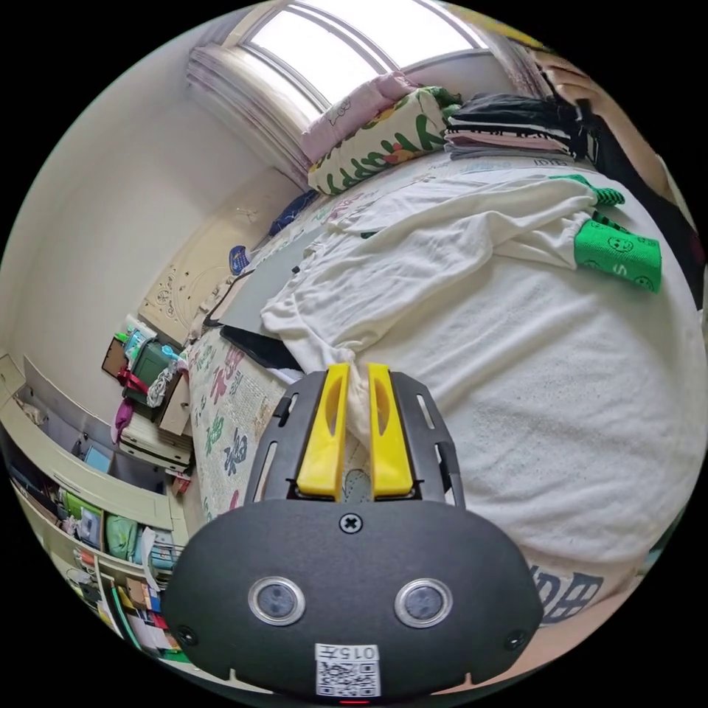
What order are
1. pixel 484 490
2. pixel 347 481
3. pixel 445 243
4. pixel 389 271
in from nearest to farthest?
1. pixel 484 490
2. pixel 347 481
3. pixel 445 243
4. pixel 389 271

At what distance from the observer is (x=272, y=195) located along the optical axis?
1.90 m

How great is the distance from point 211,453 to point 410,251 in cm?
61.7

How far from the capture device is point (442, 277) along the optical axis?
0.23 meters

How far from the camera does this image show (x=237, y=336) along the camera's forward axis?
0.64 meters

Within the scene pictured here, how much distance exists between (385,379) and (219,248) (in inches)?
98.32

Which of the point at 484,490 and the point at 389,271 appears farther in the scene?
the point at 389,271

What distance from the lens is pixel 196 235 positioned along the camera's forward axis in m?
1.55

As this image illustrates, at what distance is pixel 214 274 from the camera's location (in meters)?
1.75

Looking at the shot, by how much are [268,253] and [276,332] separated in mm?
1280

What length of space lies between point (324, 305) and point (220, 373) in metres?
0.54

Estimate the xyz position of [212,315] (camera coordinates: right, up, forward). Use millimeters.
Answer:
(-1154, 367, 1403)

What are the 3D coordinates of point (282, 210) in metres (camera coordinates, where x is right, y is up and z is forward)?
(-0.888, 1.807, 2.009)

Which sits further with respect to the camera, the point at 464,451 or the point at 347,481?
the point at 347,481

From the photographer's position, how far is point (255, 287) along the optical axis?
869mm

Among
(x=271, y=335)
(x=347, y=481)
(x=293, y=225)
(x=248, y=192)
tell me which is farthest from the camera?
(x=248, y=192)

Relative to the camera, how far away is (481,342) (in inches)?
6.58

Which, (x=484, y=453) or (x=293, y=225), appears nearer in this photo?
(x=484, y=453)

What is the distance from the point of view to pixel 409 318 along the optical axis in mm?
229

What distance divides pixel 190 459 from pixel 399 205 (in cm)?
260.7

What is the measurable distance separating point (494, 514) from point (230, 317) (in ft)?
3.76

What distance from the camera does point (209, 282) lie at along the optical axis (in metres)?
1.73

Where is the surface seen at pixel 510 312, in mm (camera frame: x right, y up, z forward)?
(145, 46, 160)
